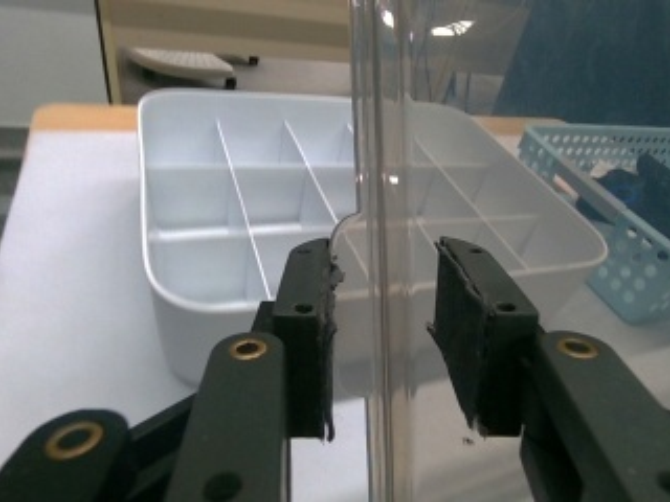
Is the separation between the spot at pixel column 237, row 266 and the camera under 500 mm?
(a) Yes
(b) No
Answer: (a) Yes
Need depth of the spot at pixel column 24, row 72 from the camera.
(a) 2015 mm
(b) 1246 mm
(c) 3260 mm
(d) 5272 mm
Answer: (b) 1246 mm
Depth check: is the spot at pixel column 38, row 191 in front of the spot at pixel column 61, row 107 from the camera's point of view?
(a) Yes
(b) No
Answer: (a) Yes
How far is the spot at pixel column 262, row 335 from me, looking through this camera?
(a) 114 mm
(b) 291 mm
(c) 72 mm
(d) 182 mm
Answer: (c) 72 mm
Please verify whether the lens is less than 300 mm from the spot at pixel column 120, row 218.
(a) No
(b) Yes
Answer: (a) No
Can you tell how far the spot at pixel column 323, row 176 is from the camera?
(a) 375 mm
(b) 617 mm
(c) 139 mm
(d) 228 mm
Answer: (a) 375 mm
